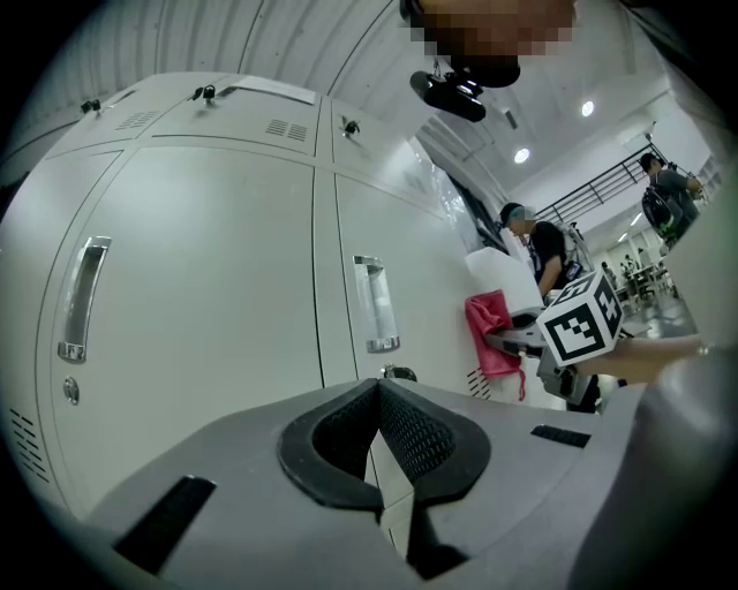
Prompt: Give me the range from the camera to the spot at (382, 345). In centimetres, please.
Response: 17 cm.

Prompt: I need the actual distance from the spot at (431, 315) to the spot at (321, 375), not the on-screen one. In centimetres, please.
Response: 16 cm.

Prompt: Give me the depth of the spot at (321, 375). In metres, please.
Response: 0.13 m.

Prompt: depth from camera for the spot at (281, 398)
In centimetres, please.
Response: 11 cm.

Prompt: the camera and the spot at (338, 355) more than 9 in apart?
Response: Nope.

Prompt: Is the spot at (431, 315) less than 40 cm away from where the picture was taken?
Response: Yep.

